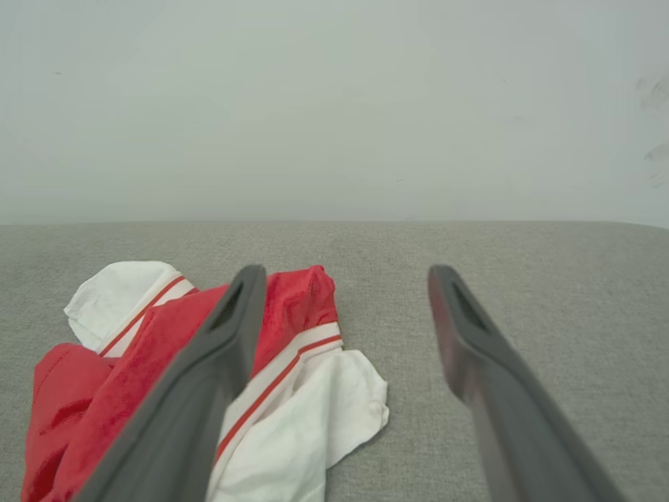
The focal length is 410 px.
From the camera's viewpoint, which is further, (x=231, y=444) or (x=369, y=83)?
(x=369, y=83)

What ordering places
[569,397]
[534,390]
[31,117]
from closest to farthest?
[534,390] → [569,397] → [31,117]

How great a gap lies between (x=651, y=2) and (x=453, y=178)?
308 millimetres

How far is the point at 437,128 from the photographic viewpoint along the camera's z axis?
56.6 centimetres

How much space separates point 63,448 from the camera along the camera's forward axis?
0.195 metres

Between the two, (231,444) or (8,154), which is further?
(8,154)

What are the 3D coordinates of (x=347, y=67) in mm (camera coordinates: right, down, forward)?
(17, -242, 536)

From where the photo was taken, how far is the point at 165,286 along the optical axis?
0.949 feet

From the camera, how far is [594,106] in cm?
53.0

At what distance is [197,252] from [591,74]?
20.89 inches

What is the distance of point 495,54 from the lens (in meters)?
0.511

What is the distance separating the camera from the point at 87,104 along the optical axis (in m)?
0.597

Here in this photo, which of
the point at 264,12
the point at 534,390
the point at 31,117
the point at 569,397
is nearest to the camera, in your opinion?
the point at 534,390

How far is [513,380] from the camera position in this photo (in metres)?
0.073

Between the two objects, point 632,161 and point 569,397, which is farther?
point 632,161

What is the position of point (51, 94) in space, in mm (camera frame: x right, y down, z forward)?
(-417, -230, 594)

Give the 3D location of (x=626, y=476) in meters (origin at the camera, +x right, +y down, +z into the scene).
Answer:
(0.157, 0.122, 0.210)

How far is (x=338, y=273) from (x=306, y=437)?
0.179 meters

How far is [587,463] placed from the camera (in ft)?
0.195

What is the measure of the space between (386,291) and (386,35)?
35.1 centimetres

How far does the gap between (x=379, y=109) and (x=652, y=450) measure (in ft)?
1.555

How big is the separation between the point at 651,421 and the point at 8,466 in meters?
0.383

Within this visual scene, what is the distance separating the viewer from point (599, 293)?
332 mm
